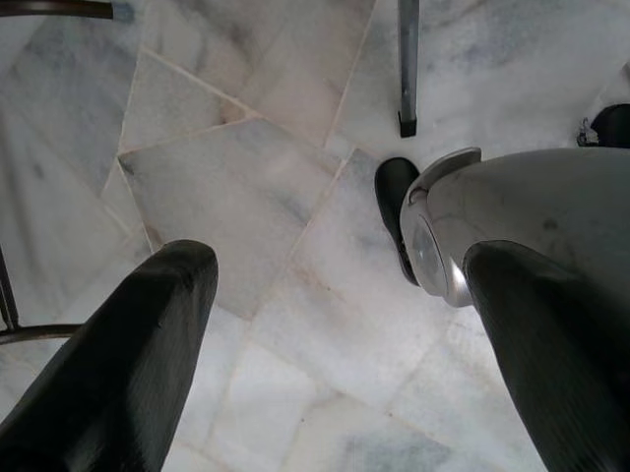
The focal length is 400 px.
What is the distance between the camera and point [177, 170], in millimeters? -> about 611 millimeters
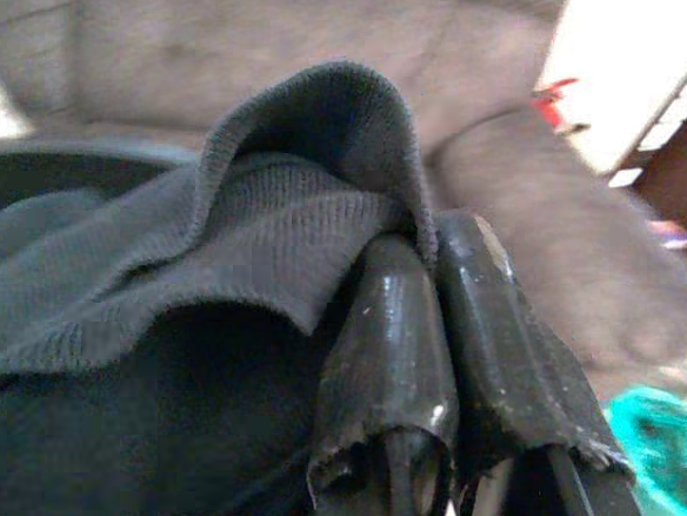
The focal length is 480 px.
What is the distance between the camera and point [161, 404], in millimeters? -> about 88 millimeters
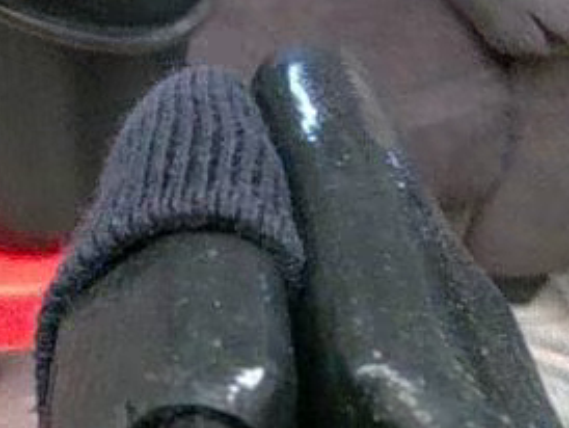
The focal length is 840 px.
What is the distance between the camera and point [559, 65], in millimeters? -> about 977 millimeters
